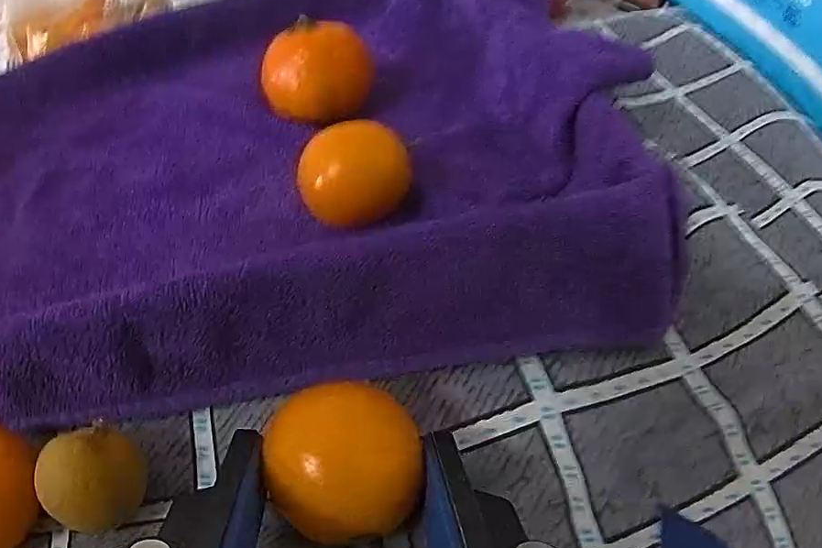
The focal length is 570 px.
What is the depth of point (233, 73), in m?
0.25
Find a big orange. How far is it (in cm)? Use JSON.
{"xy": [342, 448], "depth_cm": 10.3}
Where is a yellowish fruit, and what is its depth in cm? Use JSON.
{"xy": [87, 473], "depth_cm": 11.6}
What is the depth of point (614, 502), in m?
0.11
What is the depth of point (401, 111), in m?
0.21
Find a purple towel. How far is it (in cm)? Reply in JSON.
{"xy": [133, 257], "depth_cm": 18.2}
